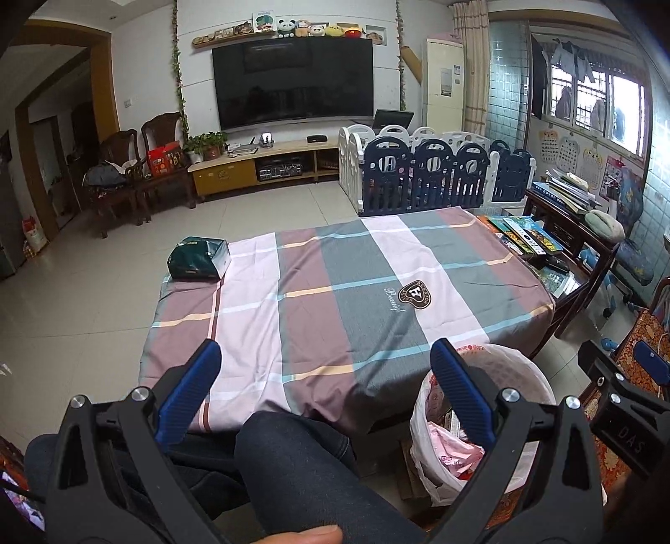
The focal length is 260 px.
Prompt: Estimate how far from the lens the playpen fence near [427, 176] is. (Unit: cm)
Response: Looks like 171.8 centimetres.

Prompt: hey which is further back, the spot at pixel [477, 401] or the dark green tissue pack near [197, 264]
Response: The dark green tissue pack near [197, 264] is deeper.

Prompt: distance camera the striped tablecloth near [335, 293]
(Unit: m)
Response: It's about 0.555 metres away.

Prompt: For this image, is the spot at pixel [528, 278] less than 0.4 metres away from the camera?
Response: No.

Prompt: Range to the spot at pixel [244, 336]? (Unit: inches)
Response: Roughly 18.4 inches.

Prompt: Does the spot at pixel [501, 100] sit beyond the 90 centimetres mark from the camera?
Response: Yes.

